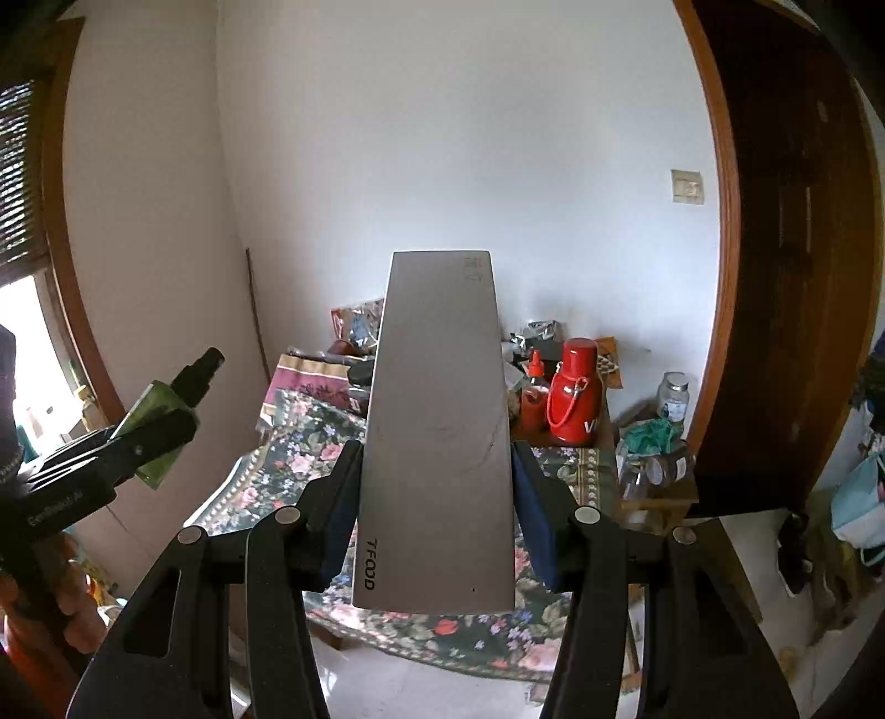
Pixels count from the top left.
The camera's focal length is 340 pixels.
Query: Could you tell me the width of the flat grey rectangular TFOOD box? (Unit: cm) Leave out the unit.
Result: 4.8
Query: Find which of the floral-clothed worktop and the flat grey rectangular TFOOD box lies farther from the camera.
Result: floral-clothed worktop
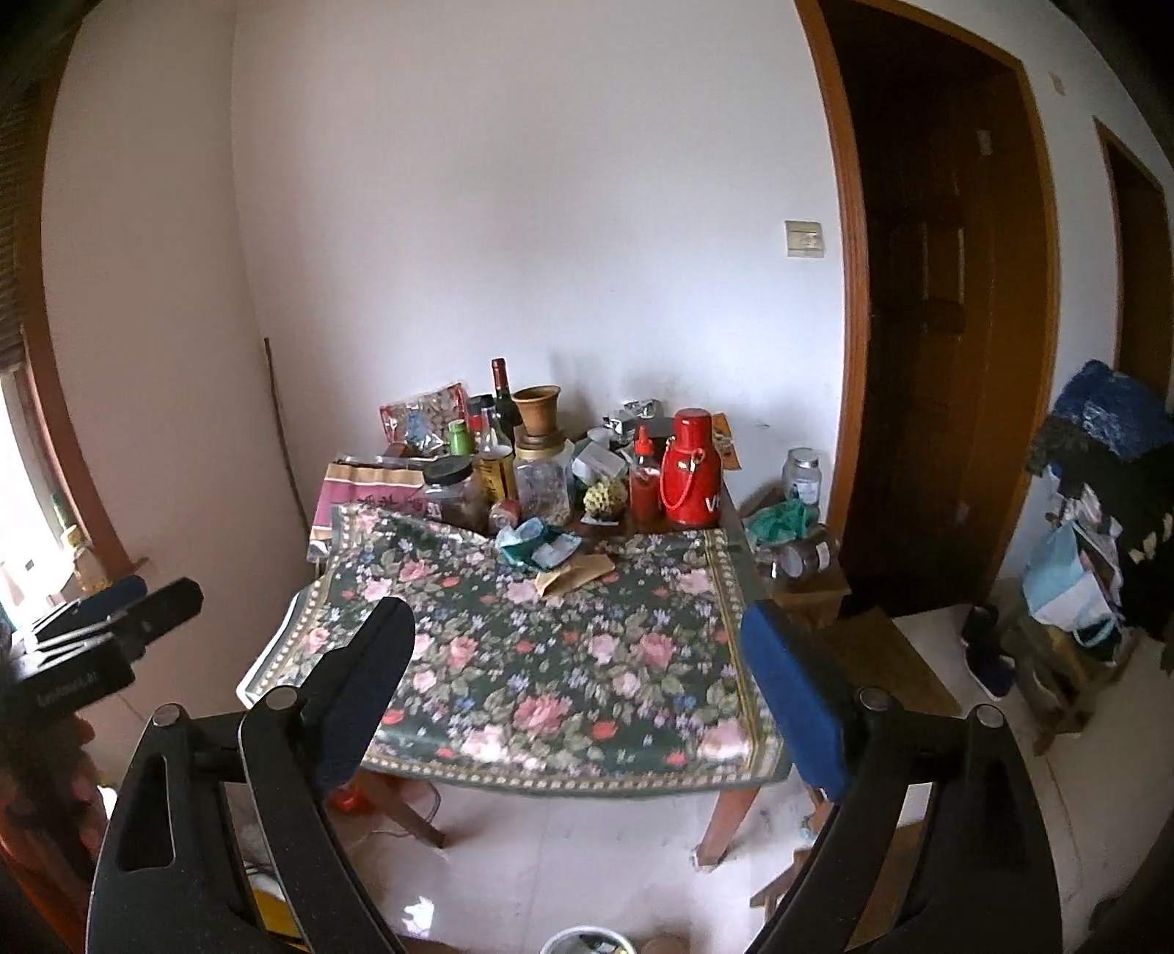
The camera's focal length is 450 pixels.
Query: Could you tell me the width of the red thermos? (Unit: cm) Leave out the unit.
Result: 10.1
